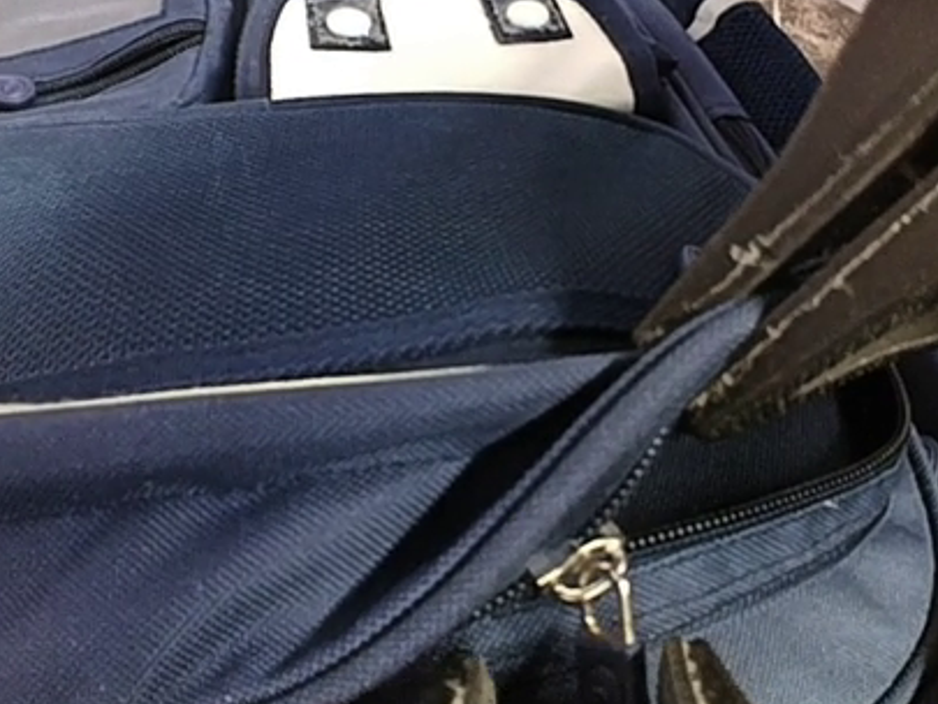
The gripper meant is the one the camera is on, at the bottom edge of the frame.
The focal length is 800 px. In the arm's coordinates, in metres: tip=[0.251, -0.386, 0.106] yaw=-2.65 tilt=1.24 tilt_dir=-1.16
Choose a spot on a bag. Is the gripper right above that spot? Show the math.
Bag: at (253, 265)
Where the gripper would land: (580, 676)
Gap right in the picture: about -0.058 m
Gap up in the picture: about 0.068 m
Picture right, in the arm's axes = (cos(yaw), sin(yaw)) = (cos(-2.65), sin(-2.65)) = (-0.882, -0.472)
Picture up, in the arm's axes = (-sin(yaw), cos(yaw)) = (0.472, -0.882)
Move = gap right * picture right + gap up * picture up = -0.058 * (-0.882, -0.472) + 0.068 * (0.472, -0.882) = (0.083, -0.033) m
Goal = tip + move = (0.251, -0.386) + (0.083, -0.033) = (0.334, -0.419) m
Length of the move = sqrt(0.083^2 + (-0.033)^2) = 0.089 m
Lined up (within 0.02 m)? 0.089 >= 0.02, so no
